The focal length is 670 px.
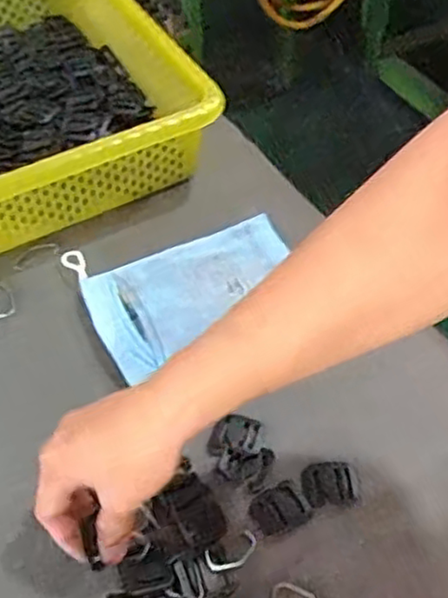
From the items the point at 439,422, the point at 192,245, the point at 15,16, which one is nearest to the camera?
the point at 439,422

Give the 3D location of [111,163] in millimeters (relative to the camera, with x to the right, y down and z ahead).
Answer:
(-90, -109, 553)

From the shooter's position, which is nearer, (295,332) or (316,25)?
(295,332)

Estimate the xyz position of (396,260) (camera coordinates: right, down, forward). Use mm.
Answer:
(79, -17, 303)

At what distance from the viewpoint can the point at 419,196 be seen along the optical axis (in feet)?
0.98

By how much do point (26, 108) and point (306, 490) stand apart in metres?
0.45

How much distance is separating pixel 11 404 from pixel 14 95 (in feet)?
1.08

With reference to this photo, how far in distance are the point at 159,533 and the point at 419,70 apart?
1.81m

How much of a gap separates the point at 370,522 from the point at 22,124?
0.47m

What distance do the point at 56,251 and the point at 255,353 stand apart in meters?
0.30

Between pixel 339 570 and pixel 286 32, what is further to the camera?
pixel 286 32

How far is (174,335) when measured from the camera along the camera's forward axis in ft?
1.59

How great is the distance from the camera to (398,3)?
1.76 meters

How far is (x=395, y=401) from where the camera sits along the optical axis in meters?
0.47

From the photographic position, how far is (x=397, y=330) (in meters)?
0.33

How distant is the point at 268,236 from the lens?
1.759 feet

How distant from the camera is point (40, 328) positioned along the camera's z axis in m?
0.53

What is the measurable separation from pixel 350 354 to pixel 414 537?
167mm

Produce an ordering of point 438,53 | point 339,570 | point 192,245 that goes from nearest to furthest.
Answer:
point 339,570 → point 192,245 → point 438,53

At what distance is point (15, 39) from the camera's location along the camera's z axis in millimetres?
720

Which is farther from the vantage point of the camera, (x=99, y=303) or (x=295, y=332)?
(x=99, y=303)

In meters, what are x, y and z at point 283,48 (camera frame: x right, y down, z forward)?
(0.148, -0.613, 1.656)

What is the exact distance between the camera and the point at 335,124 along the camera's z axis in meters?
1.89
